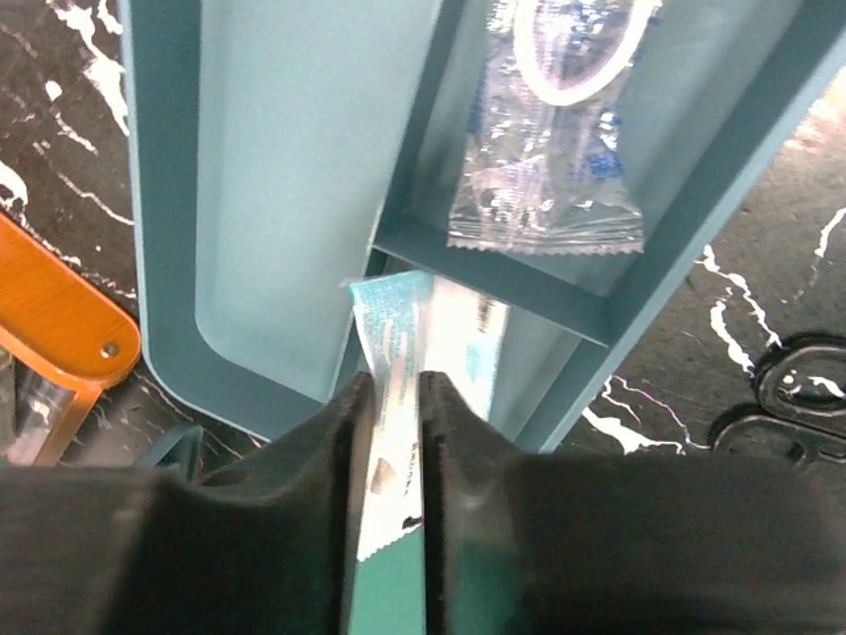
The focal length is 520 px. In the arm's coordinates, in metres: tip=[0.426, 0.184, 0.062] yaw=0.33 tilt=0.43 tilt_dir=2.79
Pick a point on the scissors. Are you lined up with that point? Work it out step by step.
Scissors: at (809, 426)
Going straight down, the gripper lands at: (440, 301)
Gap right in the image: about 0.127 m
Gap up in the image: about -0.022 m
Image right, in the arm's axes = (cos(yaw), sin(yaw)) = (cos(0.33), sin(0.33)) = (0.946, 0.324)
Image up, in the arm's axes = (-sin(yaw), cos(yaw)) = (-0.324, 0.946)
Move = gap right * image right + gap up * image up = 0.127 * (0.946, 0.324) + (-0.022) * (-0.324, 0.946) = (0.127, 0.020) m
Goal = tip + move = (0.426, 0.184) + (0.127, 0.020) = (0.553, 0.204) m
Length of the move = sqrt(0.127^2 + 0.020^2) = 0.129 m
Lined up (within 0.02 m)? 0.129 >= 0.02, so no
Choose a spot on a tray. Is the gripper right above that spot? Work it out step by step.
Tray: at (298, 126)
Going straight down, the gripper lands at: (440, 301)
Gap right in the image: about -0.047 m
Gap up in the image: about 0.056 m
Image right, in the arm's axes = (cos(yaw), sin(yaw)) = (cos(0.33), sin(0.33)) = (0.946, 0.324)
Image up, in the arm's axes = (-sin(yaw), cos(yaw)) = (-0.324, 0.946)
Move = gap right * image right + gap up * image up = -0.047 * (0.946, 0.324) + 0.056 * (-0.324, 0.946) = (-0.063, 0.038) m
Goal = tip + move = (0.426, 0.184) + (-0.063, 0.038) = (0.363, 0.222) m
Length of the move = sqrt((-0.063)^2 + 0.038^2) = 0.074 m
Lined up (within 0.02 m)? 0.074 >= 0.02, so no
